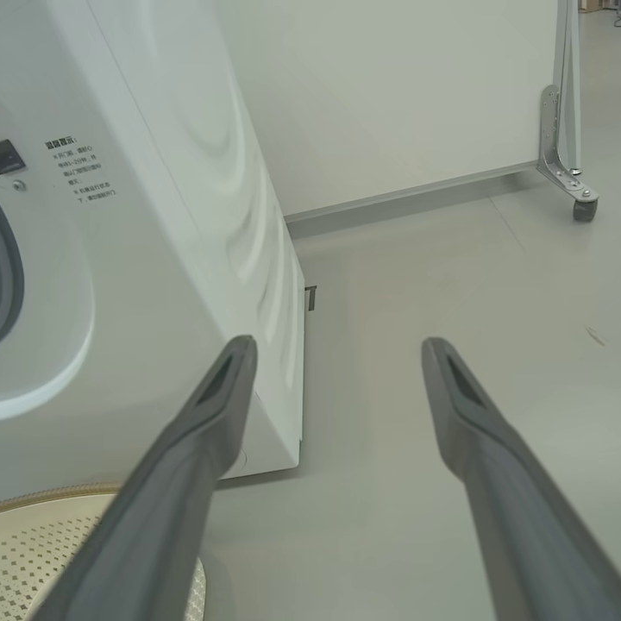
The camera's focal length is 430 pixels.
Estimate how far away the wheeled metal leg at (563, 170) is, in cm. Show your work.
Physical span ≈ 24.9 cm
Endpoints: (541, 107), (582, 221)
Apparent span = √((582 − 541)² + (221 − 107)²) = 121 px
Distance = focal length × physical span / apparent span = 430 × 24.9 / 121 = 88.5 cm
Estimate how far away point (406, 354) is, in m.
0.71
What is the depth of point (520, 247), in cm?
85.8
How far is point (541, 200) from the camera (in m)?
0.97
